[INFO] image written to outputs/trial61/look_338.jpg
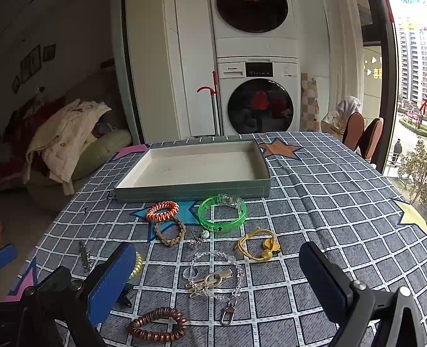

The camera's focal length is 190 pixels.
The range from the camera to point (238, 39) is 111.7 centimeters.
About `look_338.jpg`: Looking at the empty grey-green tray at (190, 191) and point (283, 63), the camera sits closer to the empty grey-green tray at (190, 191).
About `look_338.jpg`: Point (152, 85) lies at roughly 107.7 centimeters from the camera.
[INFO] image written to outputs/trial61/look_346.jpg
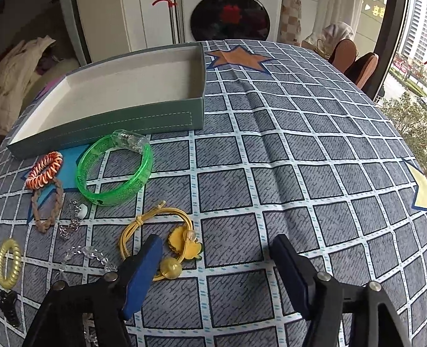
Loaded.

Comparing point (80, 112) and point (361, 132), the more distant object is point (80, 112).
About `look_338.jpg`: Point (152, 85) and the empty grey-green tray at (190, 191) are 100.9 centimeters apart.
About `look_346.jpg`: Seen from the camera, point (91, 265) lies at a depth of 10.7 centimeters.
